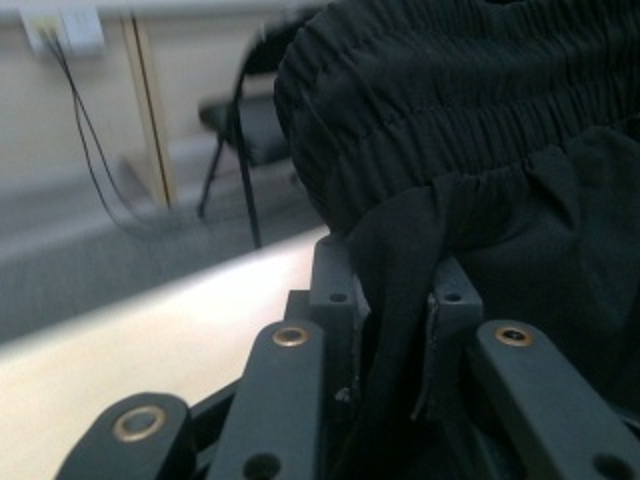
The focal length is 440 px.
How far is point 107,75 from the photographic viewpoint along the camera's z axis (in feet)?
4.230

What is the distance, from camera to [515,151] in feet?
0.432

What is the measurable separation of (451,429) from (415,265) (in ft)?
0.107

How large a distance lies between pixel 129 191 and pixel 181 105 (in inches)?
16.81

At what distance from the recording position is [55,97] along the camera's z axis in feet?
4.028

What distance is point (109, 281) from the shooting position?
52.31 inches

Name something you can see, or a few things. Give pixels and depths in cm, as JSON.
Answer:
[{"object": "gathered elastic waistband", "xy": [473, 91], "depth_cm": 12.5}]

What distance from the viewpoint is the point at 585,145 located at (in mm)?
150

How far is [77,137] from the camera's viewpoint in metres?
1.319

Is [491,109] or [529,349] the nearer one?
[529,349]

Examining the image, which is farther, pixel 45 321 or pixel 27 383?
pixel 45 321

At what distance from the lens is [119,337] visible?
391 millimetres

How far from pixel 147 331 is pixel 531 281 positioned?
355 mm

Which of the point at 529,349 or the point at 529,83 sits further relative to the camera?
the point at 529,83

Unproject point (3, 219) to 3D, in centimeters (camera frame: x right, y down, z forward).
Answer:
(-109.0, -7.2, 152.7)

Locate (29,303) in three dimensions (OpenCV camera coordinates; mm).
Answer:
(-818, 178, 1246)

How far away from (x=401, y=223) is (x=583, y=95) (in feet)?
0.335

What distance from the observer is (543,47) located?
0.141 m
